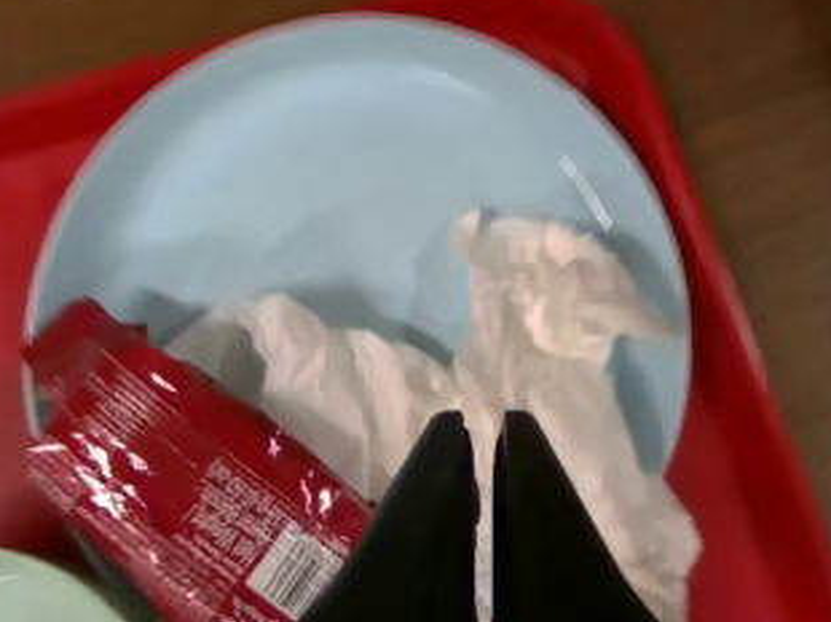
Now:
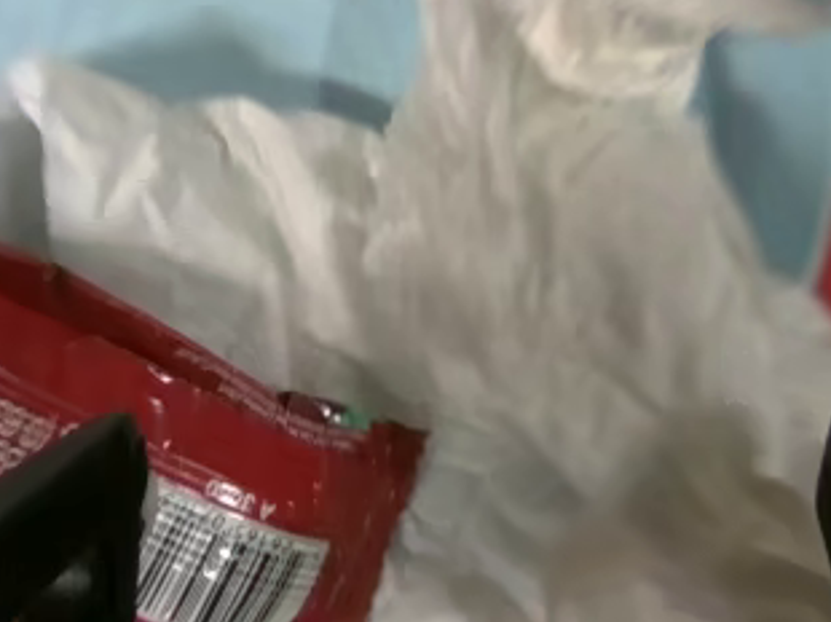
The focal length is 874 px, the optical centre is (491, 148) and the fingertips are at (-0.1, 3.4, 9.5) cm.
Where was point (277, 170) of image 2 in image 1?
[383, 375]
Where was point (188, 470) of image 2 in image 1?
[321, 530]
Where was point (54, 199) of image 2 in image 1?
[270, 374]
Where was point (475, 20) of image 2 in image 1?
[501, 307]
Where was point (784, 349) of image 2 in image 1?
[641, 499]
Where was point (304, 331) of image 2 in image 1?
[380, 466]
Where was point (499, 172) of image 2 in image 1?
[506, 390]
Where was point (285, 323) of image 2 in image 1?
[369, 460]
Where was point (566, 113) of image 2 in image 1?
[540, 362]
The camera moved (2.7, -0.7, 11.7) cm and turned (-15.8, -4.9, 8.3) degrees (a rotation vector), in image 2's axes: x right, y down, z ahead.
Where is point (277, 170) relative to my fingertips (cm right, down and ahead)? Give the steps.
Match in image 1: (383, 375)
Lens distortion: small
Corrected for the turn = (383, 375) rotated by (15.8, 4.9, -8.3) degrees = (476, 136)
Disparity in x = 476 - 277 = 199 px
Pixels from centre = 476 - 491 = -15 px
Depth = (focal length * move right - pixels from centre * move ahead) / disparity = (874 * 2.7 - (-15) * 11.7) / 199 = (2359.8 - (-175.5)) / 199 = 2535.3 / 199 = 12.7 cm
Right of the camera = (x - centre x) * depth / focal length = (277 - 491) * 12.7 / 874 = -3.1 cm
Down from the camera = (y - centre y) * depth / focal length = (170 - 148) * 12.7 / 874 = 0.3 cm
From the fingertips = (right, down, depth) - fingertips = (-3.1, 0.3, 12.7) - (-0.1, 3.4, 9.5) = (-3.0, -3.1, 3.2) cm
Between the fingers? no
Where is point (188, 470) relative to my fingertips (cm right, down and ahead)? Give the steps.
Match in image 1: (321, 530)
Lens distortion: small
Corrected for the turn = (321, 530) rotated by (15.8, 4.9, -8.3) degrees = (443, 279)
Disparity in x = 443 - 188 = 255 px
Pixels from centre = 443 - 491 = -48 px
Depth = (focal length * move right - pixels from centre * move ahead) / disparity = (874 * 2.7 - (-48) * 11.7) / 255 = (2359.8 - (-561.6)) / 255 = 2921.4 / 255 = 11.5 cm
Right of the camera = (x - centre x) * depth / focal length = (188 - 491) * 11.5 / 874 = -4.0 cm
Down from the camera = (y - centre y) * depth / focal length = (470 - 148) * 11.5 / 874 = 4.2 cm
From the fingertips = (right, down, depth) - fingertips = (-4.0, 4.2, 11.5) - (-0.1, 3.4, 9.5) = (-3.9, 0.8, 2.0) cm
Between the fingers? maybe
